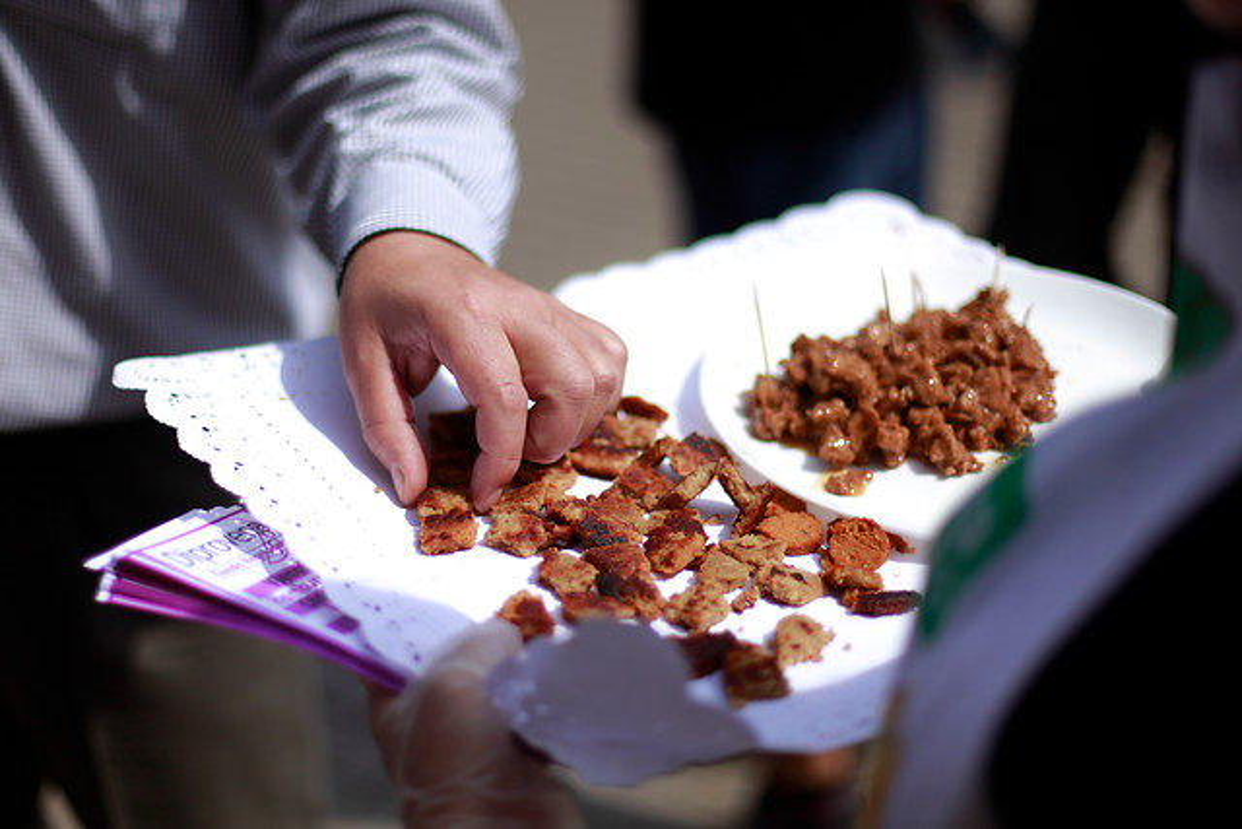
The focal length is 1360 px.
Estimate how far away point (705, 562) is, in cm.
46.5
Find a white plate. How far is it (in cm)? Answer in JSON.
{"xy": [947, 278], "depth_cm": 62.2}
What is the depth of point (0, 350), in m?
0.576
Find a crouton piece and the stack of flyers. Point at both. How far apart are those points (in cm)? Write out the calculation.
Crouton piece: pixel (882, 602), depth: about 44.4 cm
Stack of flyers: pixel (237, 589), depth: about 42.9 cm
Difference across the image: about 20.6 cm
Depth difference = 44.4 - 42.9 = 1.5 cm
Distance = sqrt(difference across the image^2 + depth difference^2) = sqrt(20.6^2 + 1.5^2) = 20.7 cm
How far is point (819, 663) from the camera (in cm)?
42.5
